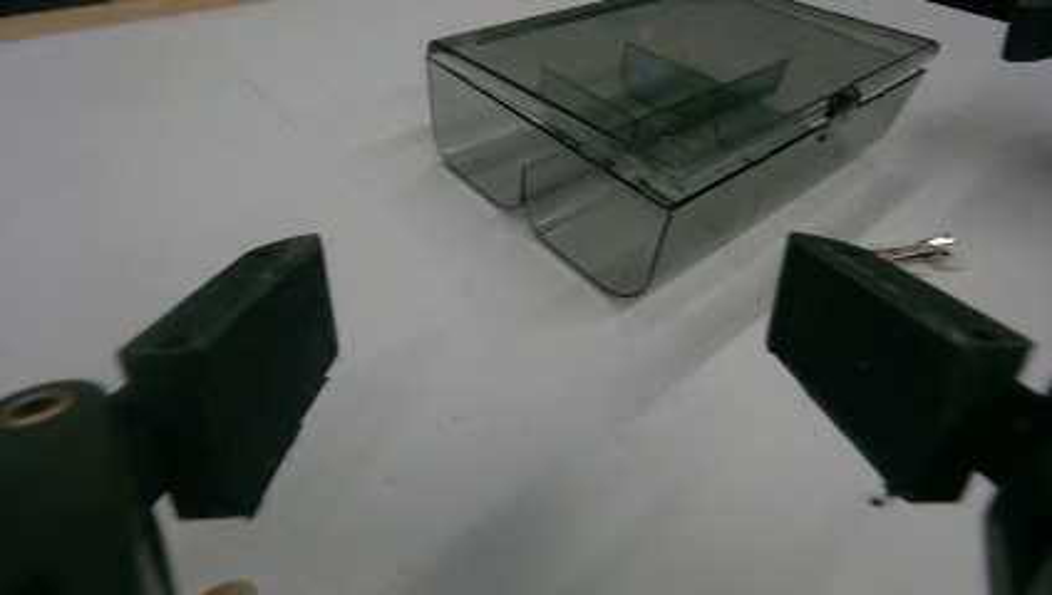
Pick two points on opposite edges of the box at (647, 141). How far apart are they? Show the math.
True size ≈ 19.5 cm
Endpoints: (470, 182), (916, 80)
Size in pixels = sqrt((916 - 470)^2 + (182 - 80)^2) = 458 px
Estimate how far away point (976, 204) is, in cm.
24.8
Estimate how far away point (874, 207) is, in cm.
23.9
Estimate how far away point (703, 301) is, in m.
0.190
